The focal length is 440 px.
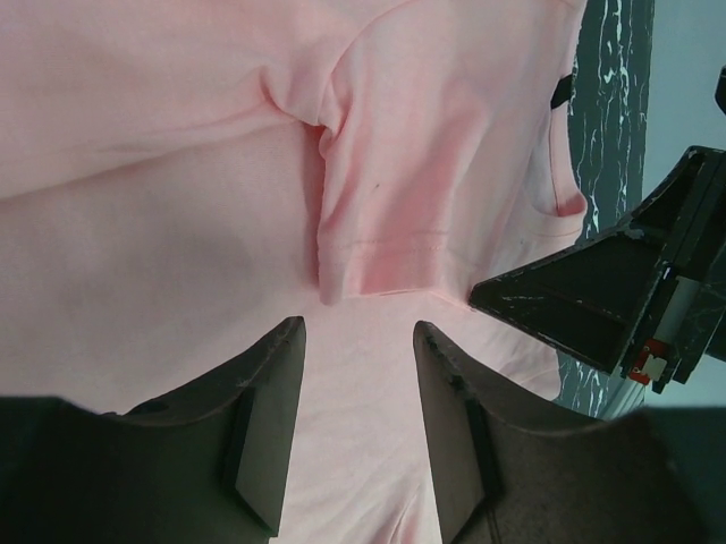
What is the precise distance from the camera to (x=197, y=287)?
0.143 m

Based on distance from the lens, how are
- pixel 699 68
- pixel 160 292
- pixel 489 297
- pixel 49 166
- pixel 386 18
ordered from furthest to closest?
pixel 699 68 > pixel 489 297 > pixel 386 18 > pixel 160 292 > pixel 49 166

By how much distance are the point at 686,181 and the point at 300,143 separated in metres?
0.156

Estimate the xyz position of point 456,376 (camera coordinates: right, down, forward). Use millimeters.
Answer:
(20, 22, 96)

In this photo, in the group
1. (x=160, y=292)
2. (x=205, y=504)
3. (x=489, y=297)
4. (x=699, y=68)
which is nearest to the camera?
(x=205, y=504)

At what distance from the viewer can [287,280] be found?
16.7cm

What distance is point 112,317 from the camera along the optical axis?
12.8 centimetres

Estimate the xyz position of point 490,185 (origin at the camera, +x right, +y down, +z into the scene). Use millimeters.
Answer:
(71, -51, 248)

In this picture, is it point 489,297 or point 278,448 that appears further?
point 489,297

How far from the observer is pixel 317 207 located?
0.556 feet

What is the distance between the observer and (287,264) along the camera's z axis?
0.166 meters

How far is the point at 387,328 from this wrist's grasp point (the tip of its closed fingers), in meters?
0.064

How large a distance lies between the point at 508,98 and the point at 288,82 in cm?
14.3

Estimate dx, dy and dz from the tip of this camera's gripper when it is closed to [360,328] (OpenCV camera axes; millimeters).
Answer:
(0, 4, 50)

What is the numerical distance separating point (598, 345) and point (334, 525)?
0.494 feet

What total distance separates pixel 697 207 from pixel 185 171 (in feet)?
0.625

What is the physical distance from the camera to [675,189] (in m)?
0.180

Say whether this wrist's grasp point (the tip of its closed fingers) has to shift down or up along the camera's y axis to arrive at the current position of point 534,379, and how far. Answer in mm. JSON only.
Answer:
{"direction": "down", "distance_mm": 58}

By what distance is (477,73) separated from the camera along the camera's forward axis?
0.712 ft

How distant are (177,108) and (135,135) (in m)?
0.015

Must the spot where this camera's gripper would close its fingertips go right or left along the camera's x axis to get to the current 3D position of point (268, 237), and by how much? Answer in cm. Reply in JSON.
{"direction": "left", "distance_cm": 3.2}

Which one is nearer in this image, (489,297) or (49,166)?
(49,166)

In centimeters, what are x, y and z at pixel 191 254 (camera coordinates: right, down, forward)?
(-5.5, -0.7, 13.9)

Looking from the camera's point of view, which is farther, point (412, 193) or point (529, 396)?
point (412, 193)

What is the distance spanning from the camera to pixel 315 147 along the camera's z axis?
16.3cm

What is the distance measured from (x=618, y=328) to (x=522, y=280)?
4.9cm

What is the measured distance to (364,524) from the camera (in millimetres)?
227
